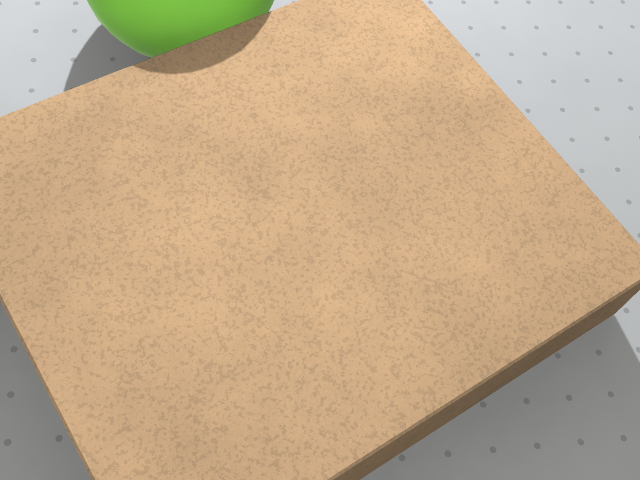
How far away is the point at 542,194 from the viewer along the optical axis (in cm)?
27.4

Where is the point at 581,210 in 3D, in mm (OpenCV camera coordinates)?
(87, -10, 272)

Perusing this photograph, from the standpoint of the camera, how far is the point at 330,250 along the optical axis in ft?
0.83

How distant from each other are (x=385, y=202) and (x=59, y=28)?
0.16 metres

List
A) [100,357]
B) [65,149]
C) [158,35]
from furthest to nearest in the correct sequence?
1. [158,35]
2. [65,149]
3. [100,357]

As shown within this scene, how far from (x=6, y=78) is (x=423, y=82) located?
0.16m

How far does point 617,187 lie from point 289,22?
0.14 metres

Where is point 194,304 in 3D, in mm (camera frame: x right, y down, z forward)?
(-37, 19, 241)

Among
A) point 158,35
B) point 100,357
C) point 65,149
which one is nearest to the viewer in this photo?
point 100,357

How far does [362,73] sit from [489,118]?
1.87 inches

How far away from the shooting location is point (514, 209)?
27.0 cm

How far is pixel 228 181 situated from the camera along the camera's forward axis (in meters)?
0.26

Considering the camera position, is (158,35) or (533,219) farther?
(158,35)

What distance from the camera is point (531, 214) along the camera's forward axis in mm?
269

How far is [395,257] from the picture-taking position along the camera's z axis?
256 mm

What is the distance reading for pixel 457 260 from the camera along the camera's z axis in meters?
0.26

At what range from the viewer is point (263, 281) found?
24.7cm

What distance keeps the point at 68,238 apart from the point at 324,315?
0.264 ft

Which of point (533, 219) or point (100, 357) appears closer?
point (100, 357)

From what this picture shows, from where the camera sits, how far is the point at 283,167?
268 mm

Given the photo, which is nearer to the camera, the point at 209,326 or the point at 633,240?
the point at 209,326

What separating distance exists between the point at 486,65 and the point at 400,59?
68mm

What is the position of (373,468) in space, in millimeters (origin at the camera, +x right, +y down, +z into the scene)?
(17, 71, 254)
